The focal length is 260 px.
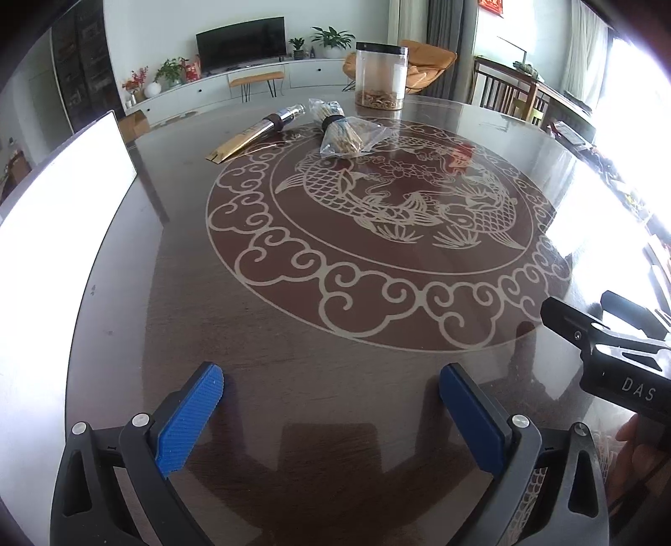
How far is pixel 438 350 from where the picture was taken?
0.393 ft

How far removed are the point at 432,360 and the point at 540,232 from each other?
0.589ft

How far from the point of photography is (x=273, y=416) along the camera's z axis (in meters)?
0.103

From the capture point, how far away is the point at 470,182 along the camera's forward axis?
0.211 metres

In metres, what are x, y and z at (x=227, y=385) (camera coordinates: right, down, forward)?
(-0.048, 0.045, 0.111)

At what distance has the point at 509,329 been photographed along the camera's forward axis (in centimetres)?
12.4

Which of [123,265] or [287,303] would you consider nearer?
[287,303]

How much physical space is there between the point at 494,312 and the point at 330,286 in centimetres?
10.0

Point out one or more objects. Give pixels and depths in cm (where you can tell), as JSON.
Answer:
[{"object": "white board", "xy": [63, 201]}, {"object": "black lid", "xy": [381, 48]}, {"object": "dark round table", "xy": [293, 336], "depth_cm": 12.6}]

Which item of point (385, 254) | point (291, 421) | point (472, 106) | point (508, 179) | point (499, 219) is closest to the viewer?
point (291, 421)

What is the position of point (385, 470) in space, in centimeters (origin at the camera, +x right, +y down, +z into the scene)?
(2.4, 7.6, 8.9)

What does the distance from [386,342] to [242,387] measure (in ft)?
0.237

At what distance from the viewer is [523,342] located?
11.9 cm

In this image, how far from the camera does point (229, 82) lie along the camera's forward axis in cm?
173.2

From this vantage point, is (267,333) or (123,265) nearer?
(267,333)

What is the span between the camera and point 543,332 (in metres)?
0.121

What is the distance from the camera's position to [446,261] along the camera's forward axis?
0.499ft

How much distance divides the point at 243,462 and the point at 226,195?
7.66 inches
